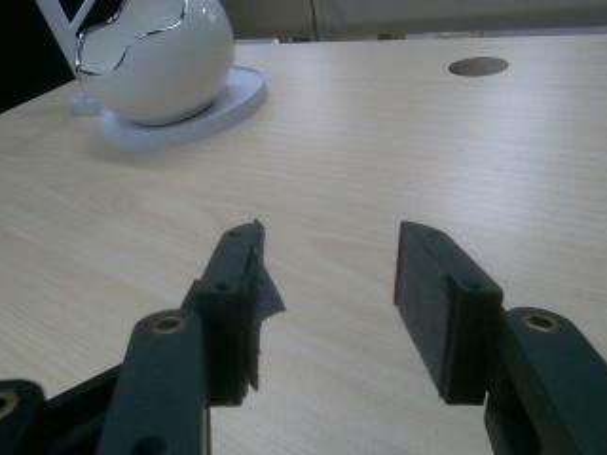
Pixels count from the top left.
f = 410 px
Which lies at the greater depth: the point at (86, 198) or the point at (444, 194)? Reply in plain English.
Of the point at (86, 198) and the point at (444, 194), the more distant from the viewpoint is the point at (86, 198).
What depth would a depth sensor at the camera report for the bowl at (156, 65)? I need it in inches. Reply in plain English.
The estimated depth of the bowl at (156, 65) from the camera is 11.5 inches.
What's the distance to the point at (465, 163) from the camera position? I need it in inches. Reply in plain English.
The estimated depth of the point at (465, 163) from the camera is 10.1 inches.
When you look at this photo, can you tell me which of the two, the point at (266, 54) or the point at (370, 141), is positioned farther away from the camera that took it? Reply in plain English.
Depth comparison of the point at (266, 54) and the point at (370, 141): the farther is the point at (266, 54).
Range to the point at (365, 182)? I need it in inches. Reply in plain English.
In this image, the depth of the point at (365, 182) is roughly 10.2 inches.
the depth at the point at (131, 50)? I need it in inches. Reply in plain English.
The depth of the point at (131, 50) is 11.2 inches.
